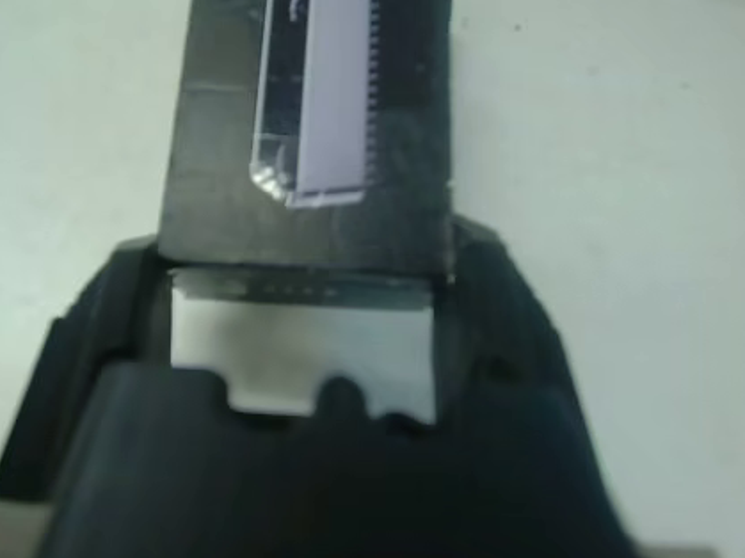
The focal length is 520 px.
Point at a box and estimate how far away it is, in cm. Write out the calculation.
Pixel: (306, 192)
Opposite edges: (182, 78), (447, 78)
Span in the image = 447 - 182 = 265 px
Actual span: about 5.1 cm
Distance = focal length * actual span / span in the image = 520 * 5.1 / 265 = 10.0 cm
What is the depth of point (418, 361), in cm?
14.0
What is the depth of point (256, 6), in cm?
10.6
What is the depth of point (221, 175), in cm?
9.6
